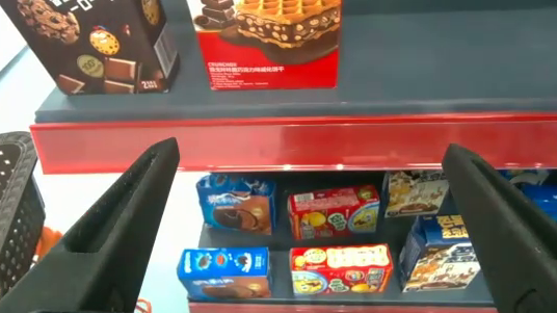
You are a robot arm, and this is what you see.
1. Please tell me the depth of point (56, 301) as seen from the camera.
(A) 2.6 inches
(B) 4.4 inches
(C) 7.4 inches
A
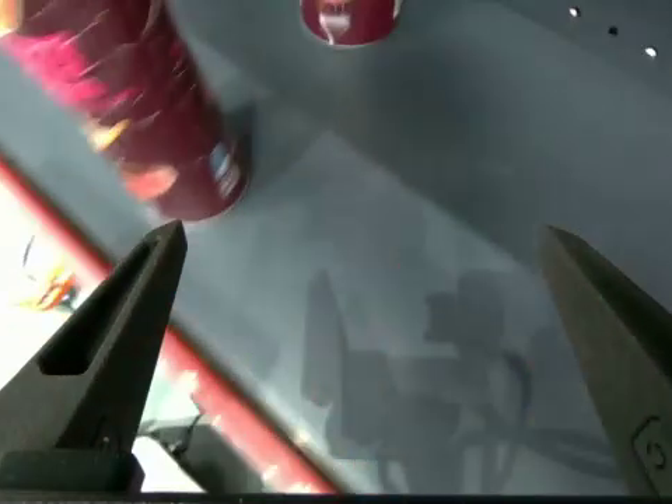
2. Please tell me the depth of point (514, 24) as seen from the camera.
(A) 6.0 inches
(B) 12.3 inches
B
